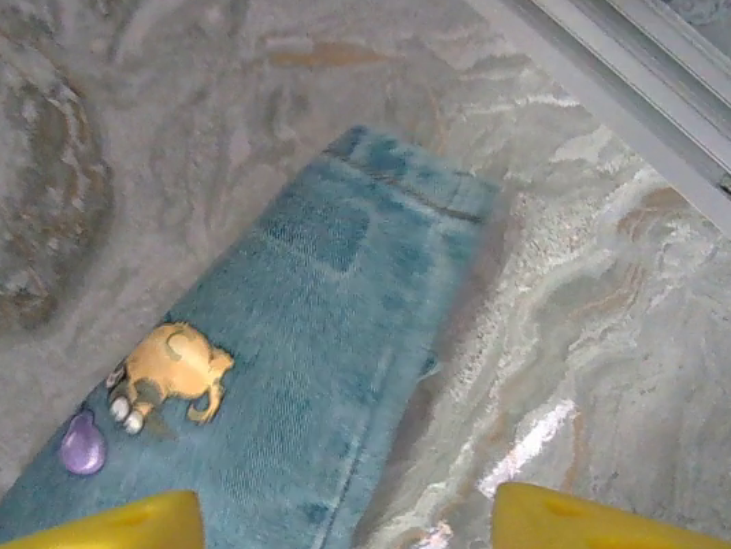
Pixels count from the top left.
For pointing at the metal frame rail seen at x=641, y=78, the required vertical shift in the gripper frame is up.
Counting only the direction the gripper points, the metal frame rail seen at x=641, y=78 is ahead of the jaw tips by 167 mm.
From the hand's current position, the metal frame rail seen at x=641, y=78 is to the right.
